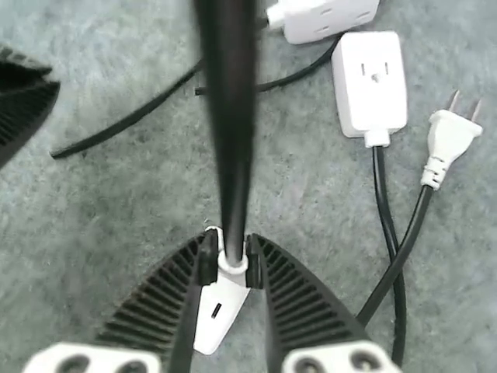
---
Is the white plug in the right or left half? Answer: right
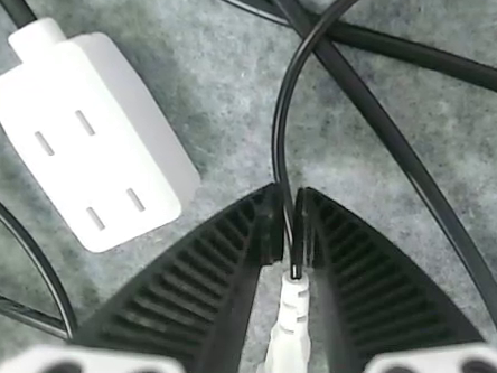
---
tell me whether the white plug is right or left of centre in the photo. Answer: left
